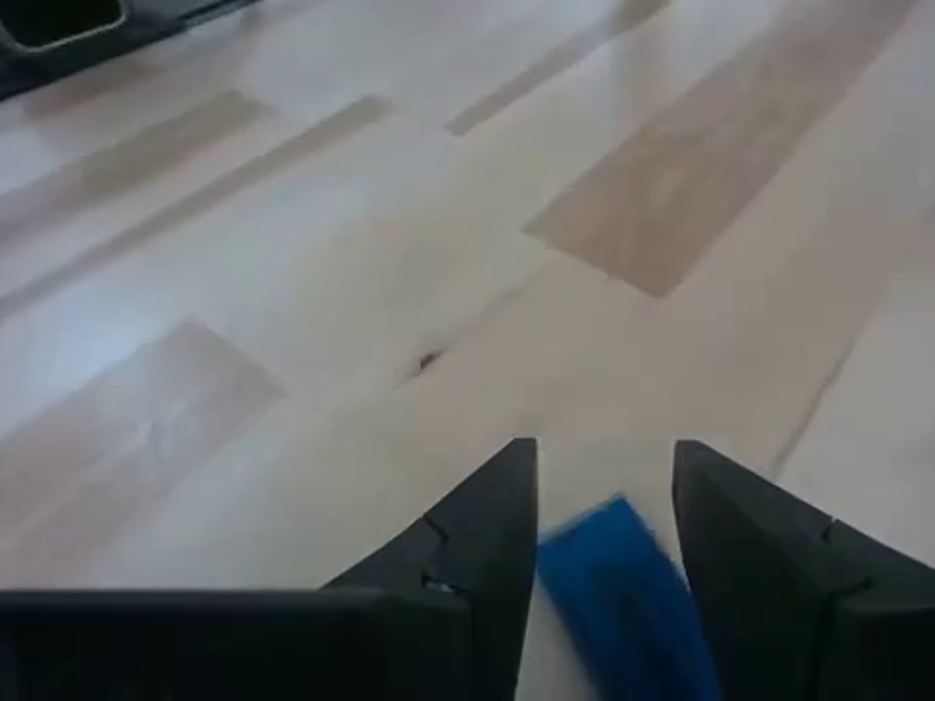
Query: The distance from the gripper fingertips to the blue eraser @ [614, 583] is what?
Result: 2.1 centimetres.
